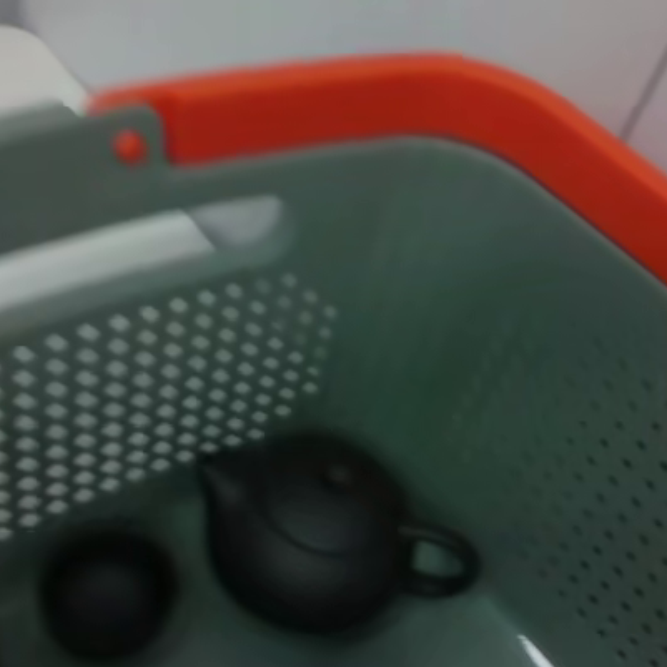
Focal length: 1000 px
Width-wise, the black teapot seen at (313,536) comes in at 3in.
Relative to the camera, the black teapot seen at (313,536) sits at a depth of 14in.
